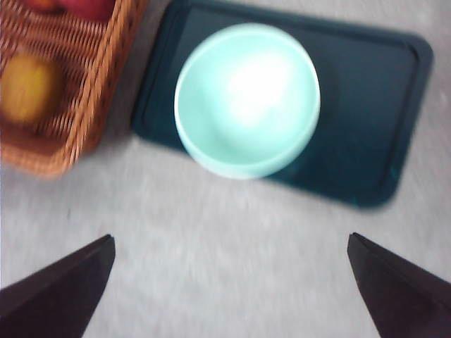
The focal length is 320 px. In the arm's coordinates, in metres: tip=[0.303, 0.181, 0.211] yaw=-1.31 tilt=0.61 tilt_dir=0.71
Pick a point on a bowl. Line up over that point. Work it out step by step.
Bowl: at (246, 98)
Spot straight below the gripper: (286, 232)
Error right in the picture ≈ -0.036 m
Error up in the picture ≈ 0.130 m
Picture right, in the arm's axes = (cos(yaw), sin(yaw)) = (cos(-1.31), sin(-1.31)) = (0.258, -0.966)
Picture up, in the arm's axes = (-sin(yaw), cos(yaw)) = (0.966, 0.258)
Move = error right × picture right + error up × picture up = -0.036 × (0.258, -0.966) + 0.130 × (0.966, 0.258) = (0.116, 0.068) m
Target = tip + move = (0.303, 0.181) + (0.116, 0.068) = (0.419, 0.249) m
Distance to move = √(0.116² + 0.068²) = 0.134 m
Lined up already (within 0.02 m)? 0.134 ≥ 0.02, so no
